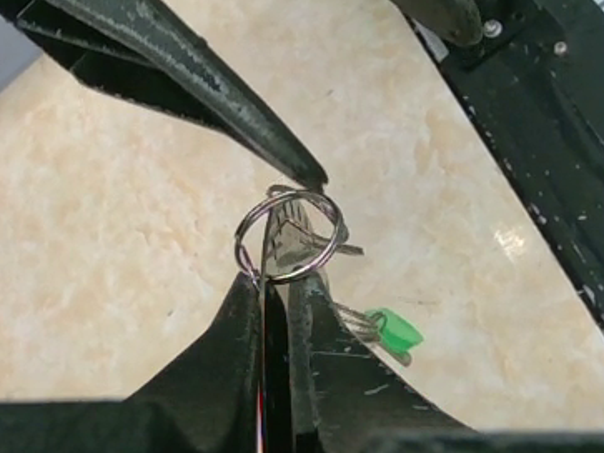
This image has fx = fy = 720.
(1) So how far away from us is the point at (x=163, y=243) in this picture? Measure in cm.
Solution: 65.6
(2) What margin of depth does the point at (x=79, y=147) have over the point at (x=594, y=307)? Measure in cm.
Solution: 28.3
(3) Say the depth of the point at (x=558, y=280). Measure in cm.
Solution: 47.8
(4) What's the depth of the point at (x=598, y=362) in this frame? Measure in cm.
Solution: 45.5
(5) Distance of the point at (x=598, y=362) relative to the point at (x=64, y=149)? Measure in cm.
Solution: 56.0
